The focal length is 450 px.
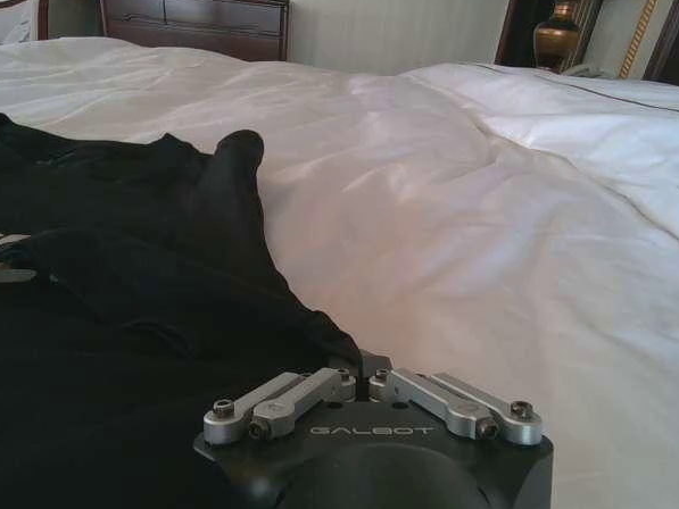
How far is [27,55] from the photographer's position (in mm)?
1004

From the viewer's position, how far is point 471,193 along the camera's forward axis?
1.384ft

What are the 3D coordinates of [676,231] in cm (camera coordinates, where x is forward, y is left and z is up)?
(41.2, -31.2, 2.2)

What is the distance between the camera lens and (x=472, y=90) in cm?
106.4

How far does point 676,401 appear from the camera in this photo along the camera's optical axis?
0.221 m

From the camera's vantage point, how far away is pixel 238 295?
0.708ft

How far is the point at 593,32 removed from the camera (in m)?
2.276

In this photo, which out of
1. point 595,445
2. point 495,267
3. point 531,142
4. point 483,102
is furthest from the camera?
point 483,102

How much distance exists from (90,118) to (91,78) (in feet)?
1.102

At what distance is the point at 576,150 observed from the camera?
0.598 meters

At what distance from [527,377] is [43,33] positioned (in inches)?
125.73

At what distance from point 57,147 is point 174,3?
280.6 centimetres

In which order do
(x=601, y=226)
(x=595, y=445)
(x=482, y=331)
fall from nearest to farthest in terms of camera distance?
(x=595, y=445), (x=482, y=331), (x=601, y=226)

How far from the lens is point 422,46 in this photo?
3371mm

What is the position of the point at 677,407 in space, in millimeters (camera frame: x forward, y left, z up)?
(217, -165, -75)

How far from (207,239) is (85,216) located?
0.101 metres

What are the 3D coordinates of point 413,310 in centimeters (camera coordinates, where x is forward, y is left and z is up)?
(27.0, -4.5, -3.4)

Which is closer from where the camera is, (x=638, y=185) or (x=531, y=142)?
(x=638, y=185)

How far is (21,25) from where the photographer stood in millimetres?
2645

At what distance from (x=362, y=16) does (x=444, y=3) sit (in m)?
0.602

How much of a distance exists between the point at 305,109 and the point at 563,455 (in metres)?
0.627

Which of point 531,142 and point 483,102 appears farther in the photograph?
point 483,102

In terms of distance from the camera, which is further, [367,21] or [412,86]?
[367,21]
